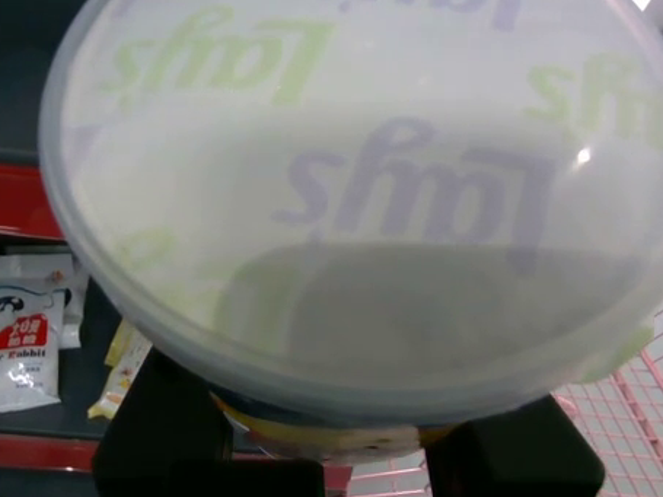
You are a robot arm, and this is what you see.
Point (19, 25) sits 0.362 m from the camera.
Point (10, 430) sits 0.538 m from the camera.
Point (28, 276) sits 0.608 m from the camera.
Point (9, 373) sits 0.554 m from the camera.
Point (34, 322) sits 0.583 m from the camera.
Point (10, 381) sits 0.551 m from the camera.
